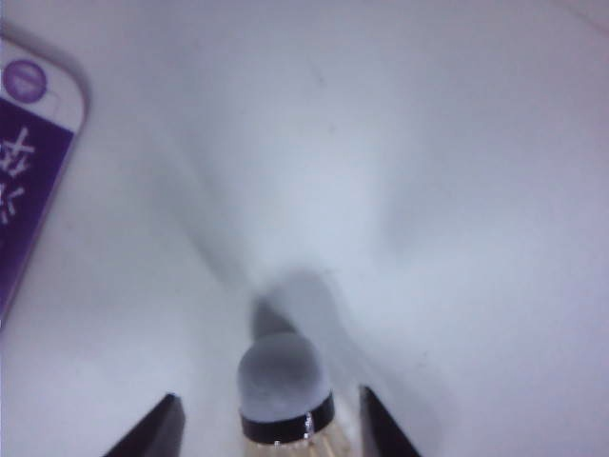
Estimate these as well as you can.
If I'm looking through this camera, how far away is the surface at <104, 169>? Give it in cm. 11.9
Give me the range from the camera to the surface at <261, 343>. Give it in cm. 12.4
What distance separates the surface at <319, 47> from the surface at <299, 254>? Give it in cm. 5.7
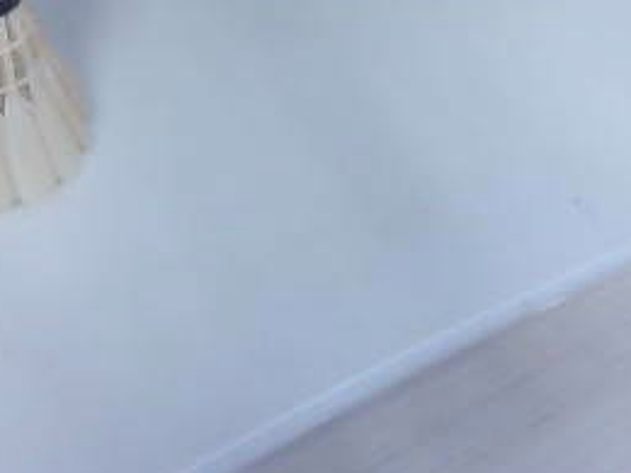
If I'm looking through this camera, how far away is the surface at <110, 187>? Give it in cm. 33.8
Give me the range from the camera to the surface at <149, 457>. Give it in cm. 29.4
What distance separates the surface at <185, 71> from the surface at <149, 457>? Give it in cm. 13.3
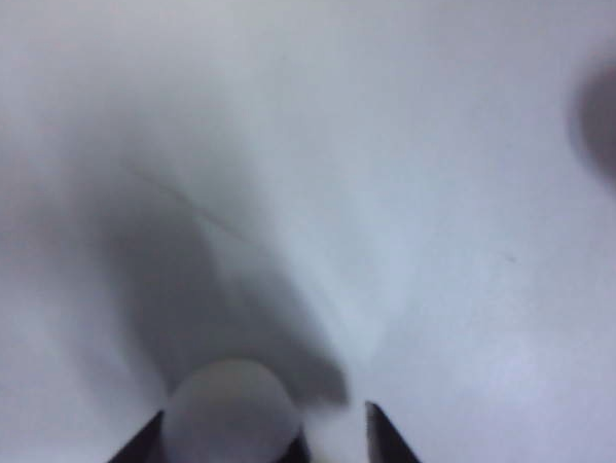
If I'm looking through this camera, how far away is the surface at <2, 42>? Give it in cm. 8.4
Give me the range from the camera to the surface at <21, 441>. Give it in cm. 10.2
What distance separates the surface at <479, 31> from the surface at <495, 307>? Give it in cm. 6.0
